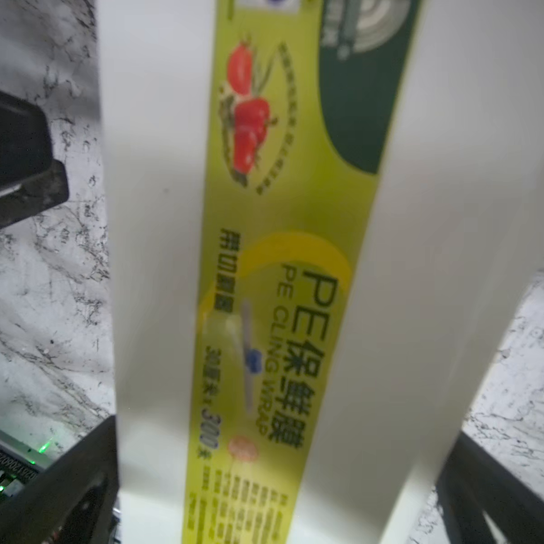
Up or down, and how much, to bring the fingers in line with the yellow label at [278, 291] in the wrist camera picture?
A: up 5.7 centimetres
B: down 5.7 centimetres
A
